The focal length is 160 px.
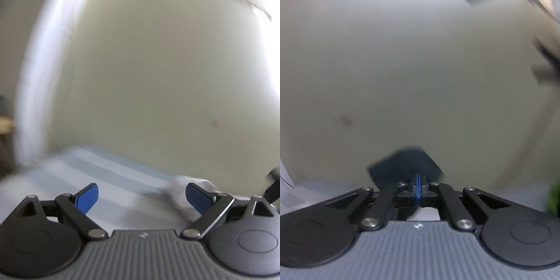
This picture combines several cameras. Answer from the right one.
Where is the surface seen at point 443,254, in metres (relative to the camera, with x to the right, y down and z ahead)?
(0.007, 0.037, 0.041)

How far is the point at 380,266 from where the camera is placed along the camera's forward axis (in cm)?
3.6

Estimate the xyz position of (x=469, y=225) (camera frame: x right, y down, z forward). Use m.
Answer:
(0.019, 0.034, 0.055)

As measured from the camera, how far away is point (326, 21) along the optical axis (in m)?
0.330

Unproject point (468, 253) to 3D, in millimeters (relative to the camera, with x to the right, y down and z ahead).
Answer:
(16, 37, 41)

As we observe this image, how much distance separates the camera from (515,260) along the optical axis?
33mm

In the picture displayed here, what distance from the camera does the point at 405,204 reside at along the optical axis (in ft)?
0.303

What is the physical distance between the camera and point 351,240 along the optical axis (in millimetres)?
45

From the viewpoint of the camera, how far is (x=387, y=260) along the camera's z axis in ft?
0.126

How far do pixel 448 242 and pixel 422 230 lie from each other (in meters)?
0.012

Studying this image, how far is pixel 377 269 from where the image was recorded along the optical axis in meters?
0.035

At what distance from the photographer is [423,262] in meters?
0.038

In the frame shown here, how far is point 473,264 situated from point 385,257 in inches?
1.09

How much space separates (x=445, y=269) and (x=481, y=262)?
0.012m

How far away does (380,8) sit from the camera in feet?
0.981

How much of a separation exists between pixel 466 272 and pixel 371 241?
0.034 m
